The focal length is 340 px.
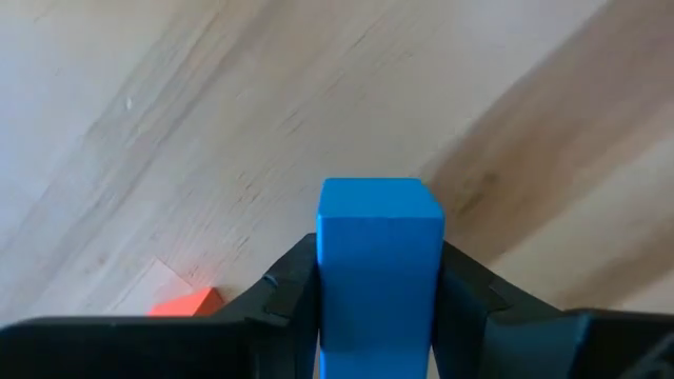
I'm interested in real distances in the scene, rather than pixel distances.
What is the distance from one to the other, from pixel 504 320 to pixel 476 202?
62 millimetres

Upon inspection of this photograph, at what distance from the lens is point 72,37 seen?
4.21 inches

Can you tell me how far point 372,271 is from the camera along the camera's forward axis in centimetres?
8.0

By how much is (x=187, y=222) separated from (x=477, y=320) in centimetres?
10.3

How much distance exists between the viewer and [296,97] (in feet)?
0.355

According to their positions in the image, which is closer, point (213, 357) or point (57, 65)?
point (213, 357)

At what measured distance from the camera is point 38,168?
0.123 meters

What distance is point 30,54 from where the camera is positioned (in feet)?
0.359

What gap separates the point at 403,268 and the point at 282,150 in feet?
0.191

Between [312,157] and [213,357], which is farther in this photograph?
[312,157]

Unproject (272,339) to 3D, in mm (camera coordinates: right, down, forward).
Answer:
(-10, 21, 48)

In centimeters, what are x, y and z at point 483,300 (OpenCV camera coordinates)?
(2.8, 2.1, 6.6)

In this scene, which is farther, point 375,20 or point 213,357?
point 375,20

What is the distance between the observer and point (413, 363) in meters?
0.088

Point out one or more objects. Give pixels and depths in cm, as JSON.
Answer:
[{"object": "blue block", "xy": [379, 258], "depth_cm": 7.9}]

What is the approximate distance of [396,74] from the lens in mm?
104

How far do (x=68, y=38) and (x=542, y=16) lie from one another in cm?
14.5

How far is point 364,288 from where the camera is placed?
81 mm
